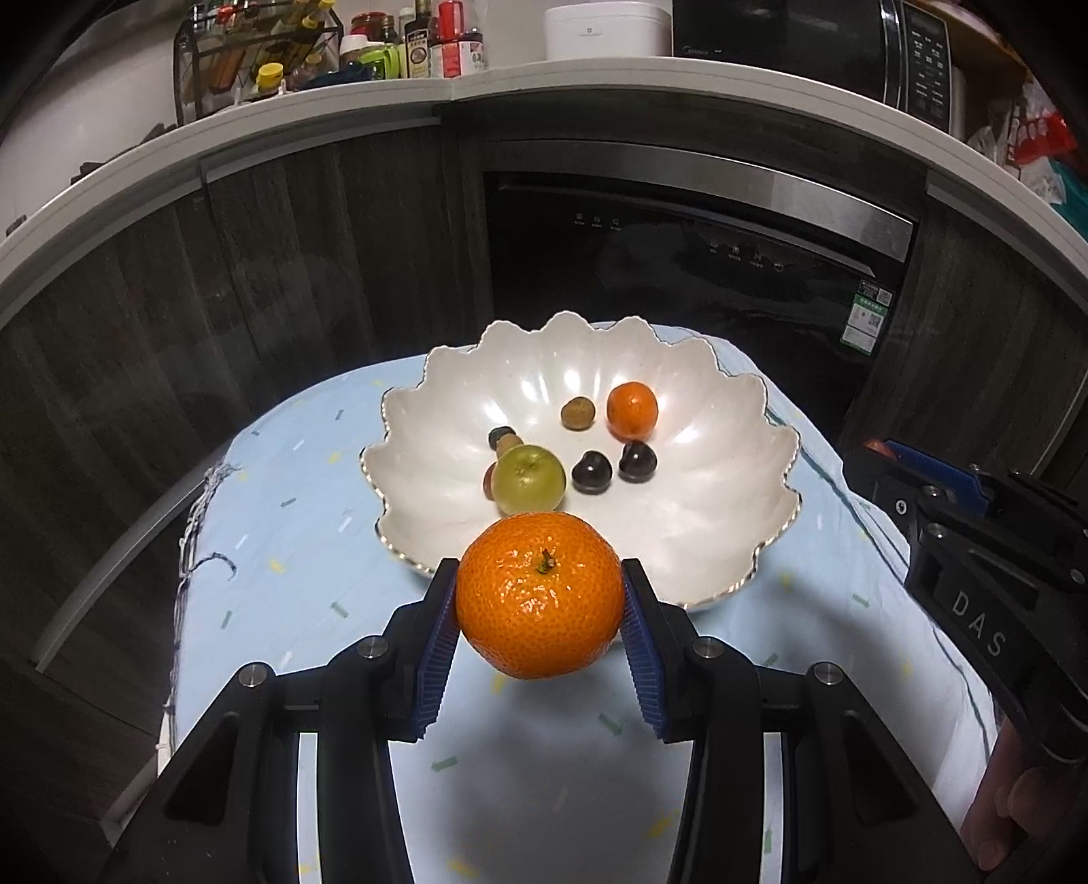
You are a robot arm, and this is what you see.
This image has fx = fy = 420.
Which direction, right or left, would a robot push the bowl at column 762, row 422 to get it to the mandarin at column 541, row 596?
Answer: left
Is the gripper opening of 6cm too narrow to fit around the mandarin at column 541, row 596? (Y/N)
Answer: N
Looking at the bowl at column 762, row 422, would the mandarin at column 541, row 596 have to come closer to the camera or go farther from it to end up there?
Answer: farther
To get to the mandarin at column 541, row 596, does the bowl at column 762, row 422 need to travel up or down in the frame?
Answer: down
